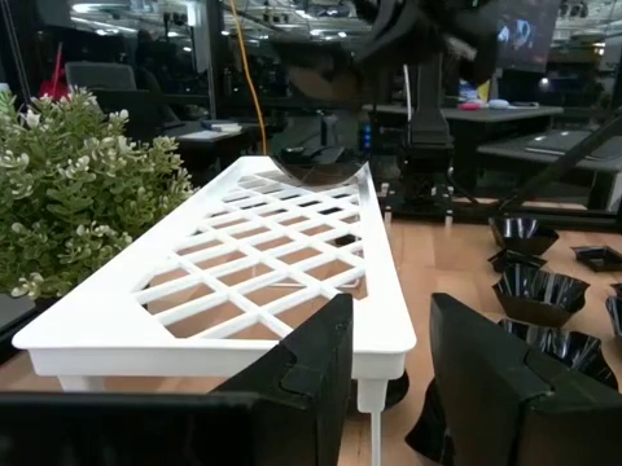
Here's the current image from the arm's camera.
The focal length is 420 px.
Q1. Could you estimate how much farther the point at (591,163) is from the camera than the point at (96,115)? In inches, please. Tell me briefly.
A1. Estimated 24.4 in.

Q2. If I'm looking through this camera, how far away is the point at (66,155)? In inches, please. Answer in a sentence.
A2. It's about 11.6 in away.

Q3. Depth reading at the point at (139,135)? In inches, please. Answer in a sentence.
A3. It's 69.3 in away.

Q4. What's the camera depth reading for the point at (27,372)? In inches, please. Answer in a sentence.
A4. Its depth is about 14.7 in.

